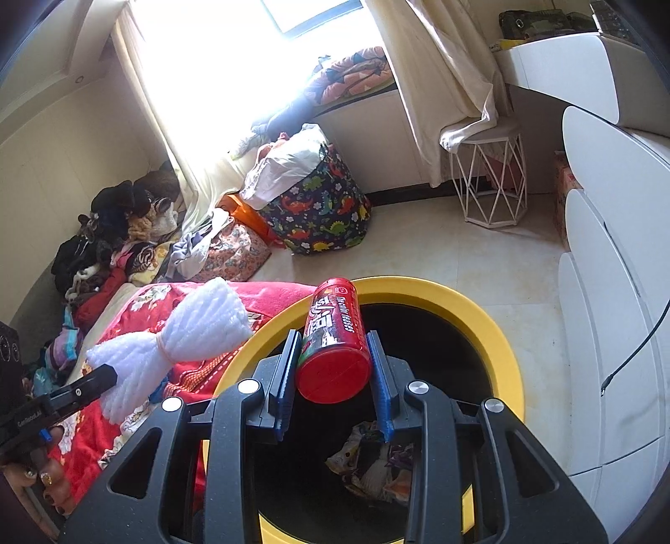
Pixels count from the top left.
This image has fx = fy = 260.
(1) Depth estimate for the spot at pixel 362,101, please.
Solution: 1083 mm.
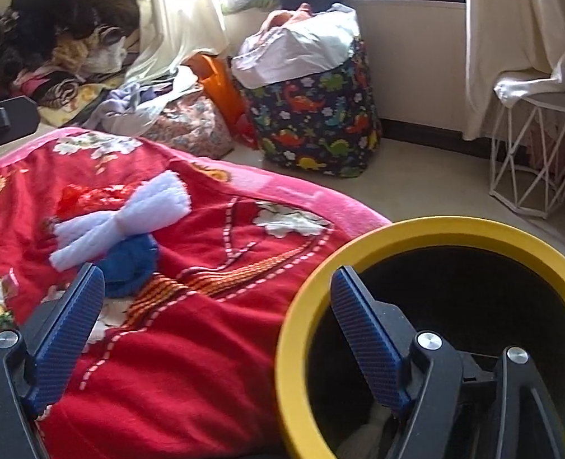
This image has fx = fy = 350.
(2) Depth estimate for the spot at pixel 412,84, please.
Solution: 1297 mm.
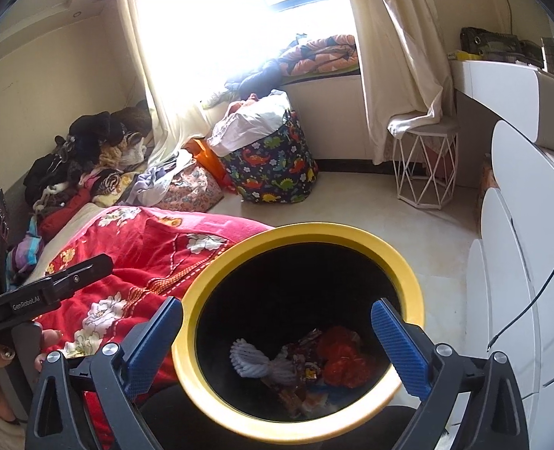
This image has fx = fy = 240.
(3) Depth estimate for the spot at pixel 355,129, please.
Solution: 1275 mm.
